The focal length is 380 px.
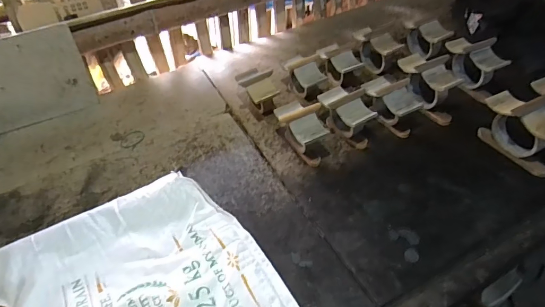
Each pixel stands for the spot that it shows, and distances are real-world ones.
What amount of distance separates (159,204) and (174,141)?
18.1 centimetres

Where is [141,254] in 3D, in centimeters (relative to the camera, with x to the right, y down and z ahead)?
(-19.4, 15.0, 56.6)

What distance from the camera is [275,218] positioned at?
58.4cm

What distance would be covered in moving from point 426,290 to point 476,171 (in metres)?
0.247

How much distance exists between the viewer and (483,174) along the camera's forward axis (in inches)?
24.44

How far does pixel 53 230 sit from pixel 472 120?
763 mm

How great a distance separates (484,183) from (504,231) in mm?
98

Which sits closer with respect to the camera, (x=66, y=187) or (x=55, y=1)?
(x=66, y=187)

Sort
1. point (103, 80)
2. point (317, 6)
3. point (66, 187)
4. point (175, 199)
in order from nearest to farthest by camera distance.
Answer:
point (175, 199), point (66, 187), point (103, 80), point (317, 6)

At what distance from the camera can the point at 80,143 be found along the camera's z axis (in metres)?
0.785

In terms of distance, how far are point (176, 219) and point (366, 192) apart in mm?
309

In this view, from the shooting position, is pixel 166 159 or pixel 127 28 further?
pixel 127 28

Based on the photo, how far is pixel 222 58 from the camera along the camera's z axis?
988mm

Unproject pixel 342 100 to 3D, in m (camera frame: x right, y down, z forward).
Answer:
(0.125, -0.095, 0.672)

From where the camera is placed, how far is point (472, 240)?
52.4 cm

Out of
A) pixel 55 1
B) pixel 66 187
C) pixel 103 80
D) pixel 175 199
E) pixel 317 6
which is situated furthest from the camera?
pixel 317 6

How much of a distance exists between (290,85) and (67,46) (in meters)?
0.473

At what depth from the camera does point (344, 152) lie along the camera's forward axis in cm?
68.9

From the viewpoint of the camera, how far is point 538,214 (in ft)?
1.819

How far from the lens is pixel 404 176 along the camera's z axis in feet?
2.097

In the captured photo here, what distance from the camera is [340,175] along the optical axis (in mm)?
650

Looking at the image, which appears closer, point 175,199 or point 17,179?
point 175,199

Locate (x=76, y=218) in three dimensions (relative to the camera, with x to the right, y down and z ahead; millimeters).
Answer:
(-310, 103, 604)
